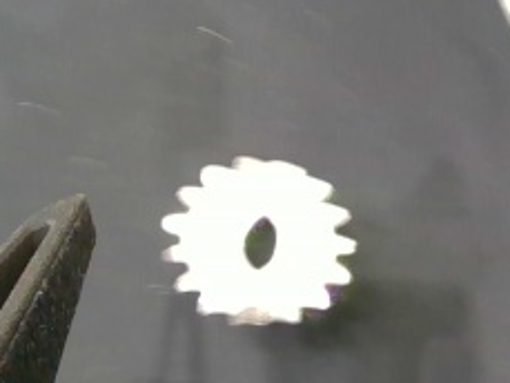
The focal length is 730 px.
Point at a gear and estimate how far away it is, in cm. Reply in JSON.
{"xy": [250, 192], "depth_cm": 18.0}
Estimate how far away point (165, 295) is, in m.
0.20
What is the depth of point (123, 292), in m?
0.20
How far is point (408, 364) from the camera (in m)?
0.20
